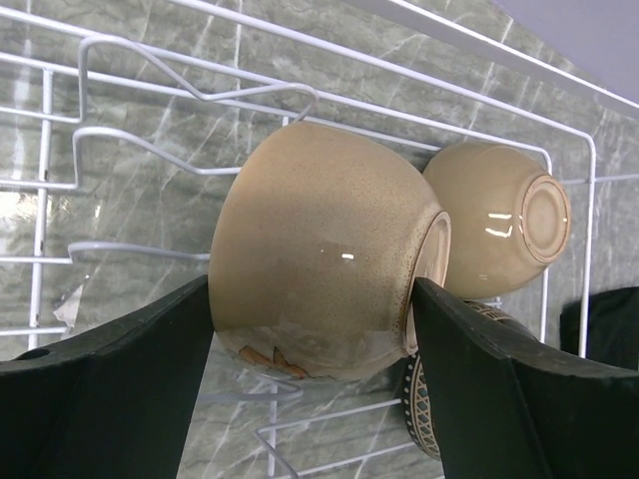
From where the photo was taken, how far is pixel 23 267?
177 millimetres

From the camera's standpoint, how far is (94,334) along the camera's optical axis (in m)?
0.090

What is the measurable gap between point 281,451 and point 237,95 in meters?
0.216

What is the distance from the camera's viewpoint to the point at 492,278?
0.249m

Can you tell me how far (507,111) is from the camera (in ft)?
1.114

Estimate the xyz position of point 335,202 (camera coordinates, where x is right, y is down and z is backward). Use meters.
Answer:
(0.003, -0.012, -0.129)

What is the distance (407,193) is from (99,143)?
153 millimetres

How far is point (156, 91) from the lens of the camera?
0.665 feet

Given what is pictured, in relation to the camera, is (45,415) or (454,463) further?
(454,463)

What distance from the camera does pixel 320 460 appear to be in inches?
10.10

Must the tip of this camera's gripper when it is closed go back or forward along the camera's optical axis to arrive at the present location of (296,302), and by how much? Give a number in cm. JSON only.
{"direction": "back", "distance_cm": 2.3}

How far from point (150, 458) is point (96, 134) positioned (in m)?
0.158

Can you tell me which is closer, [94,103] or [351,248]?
[351,248]

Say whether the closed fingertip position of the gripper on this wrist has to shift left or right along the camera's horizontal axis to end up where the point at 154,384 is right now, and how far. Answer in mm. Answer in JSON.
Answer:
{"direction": "left", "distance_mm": 37}

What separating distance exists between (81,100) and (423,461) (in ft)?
1.077

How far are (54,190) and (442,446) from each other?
0.636 ft

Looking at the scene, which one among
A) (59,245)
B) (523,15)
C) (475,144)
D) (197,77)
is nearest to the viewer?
(59,245)

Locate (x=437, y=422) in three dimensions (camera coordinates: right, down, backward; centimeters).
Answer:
(3.2, 5.3, -11.2)

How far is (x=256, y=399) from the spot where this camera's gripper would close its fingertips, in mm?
121

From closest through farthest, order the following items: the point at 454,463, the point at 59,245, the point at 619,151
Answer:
the point at 454,463
the point at 59,245
the point at 619,151

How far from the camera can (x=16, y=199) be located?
0.576 ft

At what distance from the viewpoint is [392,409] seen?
0.935 feet

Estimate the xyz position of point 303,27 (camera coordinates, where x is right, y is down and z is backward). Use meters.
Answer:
(-0.015, -0.131, -0.243)

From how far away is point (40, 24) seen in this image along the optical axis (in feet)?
0.586

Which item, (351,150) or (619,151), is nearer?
(351,150)

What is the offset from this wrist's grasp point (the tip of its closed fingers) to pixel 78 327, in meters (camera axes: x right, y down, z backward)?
(-0.115, 0.025, -0.039)

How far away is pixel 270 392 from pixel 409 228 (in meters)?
0.158
